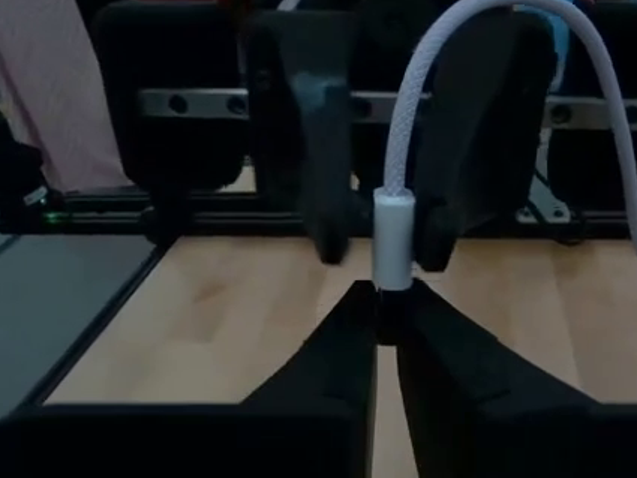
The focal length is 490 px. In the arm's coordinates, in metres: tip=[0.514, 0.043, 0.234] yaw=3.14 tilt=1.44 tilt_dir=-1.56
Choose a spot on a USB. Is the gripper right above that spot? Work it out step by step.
USB: pixel (394, 237)
Spot straight below the gripper: (385, 300)
Offset right in the picture ~ 0.003 m
Offset up in the picture ~ -0.006 m (as if seen from straight overhead; perspective puts the point's pixel above the landing spot)
Picture right, in the arm's axes = (cos(yaw), sin(yaw)) = (cos(3.14), sin(3.14)) = (-1.000, 0.002)
Picture up, in the arm's axes = (-sin(yaw), cos(yaw)) = (-0.002, -1.000)
Move = offset right * picture right + offset up * picture up = 0.003 * (-1.000, 0.002) + (-0.006) * (-0.002, -1.000) = (-0.003, 0.006) m
Target = tip + move = (0.514, 0.043) + (-0.003, 0.006) = (0.511, 0.049) m
Distance to move = sqrt((-0.003)**2 + 0.006**2) = 0.007 m
Lined up (within 0.02 m)? 0.007 < 0.02, so yes
